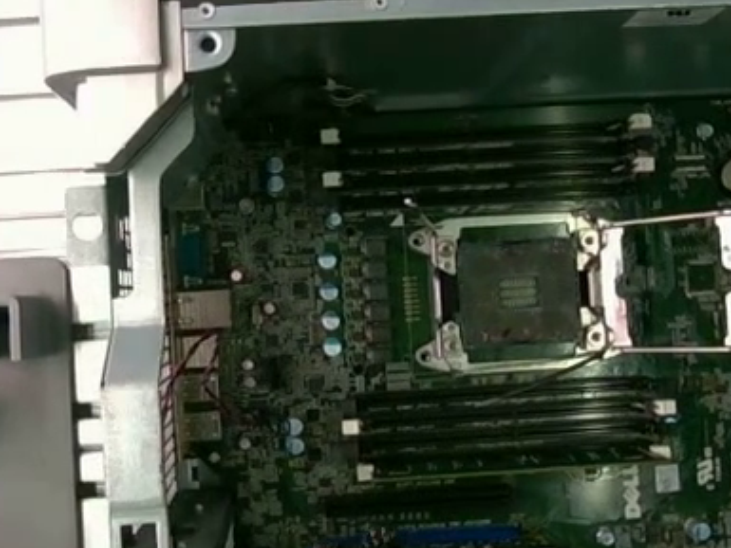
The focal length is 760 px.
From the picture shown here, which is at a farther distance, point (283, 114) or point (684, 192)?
point (684, 192)

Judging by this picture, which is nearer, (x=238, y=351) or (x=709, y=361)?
(x=238, y=351)

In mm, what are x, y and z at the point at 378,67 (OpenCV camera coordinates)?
(5, -79, 288)

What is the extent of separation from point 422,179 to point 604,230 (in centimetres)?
9.0

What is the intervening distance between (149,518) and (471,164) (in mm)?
233

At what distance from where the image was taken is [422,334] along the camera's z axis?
0.365 m

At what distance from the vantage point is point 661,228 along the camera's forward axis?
1.248 feet

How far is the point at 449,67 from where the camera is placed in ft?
0.969

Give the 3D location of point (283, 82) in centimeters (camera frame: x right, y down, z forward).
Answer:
(-3.3, -7.6, 29.9)

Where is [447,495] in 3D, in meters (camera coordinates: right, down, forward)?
(0.039, 0.107, 0.364)

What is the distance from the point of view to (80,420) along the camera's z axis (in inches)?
14.47

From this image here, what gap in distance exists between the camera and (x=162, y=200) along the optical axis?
9.06 inches

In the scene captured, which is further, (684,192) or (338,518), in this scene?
(684,192)

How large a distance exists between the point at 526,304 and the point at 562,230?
0.040m

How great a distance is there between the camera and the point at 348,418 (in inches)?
13.56

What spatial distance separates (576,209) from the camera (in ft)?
1.223

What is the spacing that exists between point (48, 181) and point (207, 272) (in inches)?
3.87

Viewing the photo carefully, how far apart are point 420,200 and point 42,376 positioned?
0.205m

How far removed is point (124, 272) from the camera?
223 mm

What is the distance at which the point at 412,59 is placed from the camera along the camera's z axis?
0.276 meters

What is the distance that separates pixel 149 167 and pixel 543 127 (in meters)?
0.215
